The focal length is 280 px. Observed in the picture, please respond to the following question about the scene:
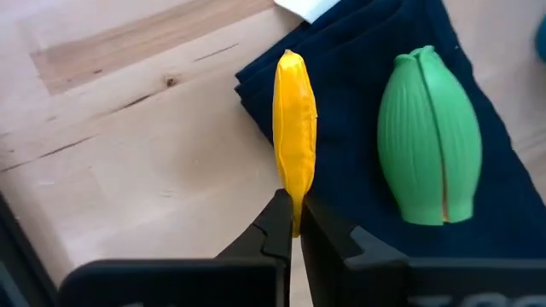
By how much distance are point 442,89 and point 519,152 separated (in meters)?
0.101

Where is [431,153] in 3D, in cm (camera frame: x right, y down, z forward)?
(7.5, -0.1, 13.2)

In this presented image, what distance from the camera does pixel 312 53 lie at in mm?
149

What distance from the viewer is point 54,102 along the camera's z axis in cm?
15.4

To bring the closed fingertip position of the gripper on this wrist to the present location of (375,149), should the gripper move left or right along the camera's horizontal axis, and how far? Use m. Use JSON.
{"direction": "right", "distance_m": 0.046}

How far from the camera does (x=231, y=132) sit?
165 mm

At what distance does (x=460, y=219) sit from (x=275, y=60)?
0.421 ft

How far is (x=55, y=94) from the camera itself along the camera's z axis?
15.4cm

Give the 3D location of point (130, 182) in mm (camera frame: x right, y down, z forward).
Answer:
(-85, 16, 163)

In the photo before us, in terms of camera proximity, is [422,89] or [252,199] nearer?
[422,89]

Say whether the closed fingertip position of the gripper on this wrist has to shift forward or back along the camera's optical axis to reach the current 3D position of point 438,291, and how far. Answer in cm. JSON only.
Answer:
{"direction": "back", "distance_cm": 7.3}

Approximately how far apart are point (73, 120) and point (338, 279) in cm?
16.7

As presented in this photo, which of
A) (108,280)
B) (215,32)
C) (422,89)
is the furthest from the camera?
(215,32)

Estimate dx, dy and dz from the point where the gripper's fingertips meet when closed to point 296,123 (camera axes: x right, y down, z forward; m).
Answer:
(-0.003, -0.030, -0.013)

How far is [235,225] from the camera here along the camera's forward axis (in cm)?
17.2

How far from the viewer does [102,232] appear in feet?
0.543

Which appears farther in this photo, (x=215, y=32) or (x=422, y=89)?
(x=215, y=32)

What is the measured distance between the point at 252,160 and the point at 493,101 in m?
0.160

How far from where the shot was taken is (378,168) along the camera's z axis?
15.5 centimetres

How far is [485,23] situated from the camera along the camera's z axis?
0.170m

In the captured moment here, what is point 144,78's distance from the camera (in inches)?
6.19

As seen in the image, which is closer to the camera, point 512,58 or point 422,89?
point 422,89

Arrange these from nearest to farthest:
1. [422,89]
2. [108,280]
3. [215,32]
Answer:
[108,280] → [422,89] → [215,32]

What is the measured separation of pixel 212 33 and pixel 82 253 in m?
0.153

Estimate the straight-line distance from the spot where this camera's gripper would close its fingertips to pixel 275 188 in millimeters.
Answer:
62

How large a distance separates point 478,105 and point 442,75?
0.184 feet

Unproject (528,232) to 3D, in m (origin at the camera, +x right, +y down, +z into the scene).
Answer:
(0.165, 0.050, 0.177)
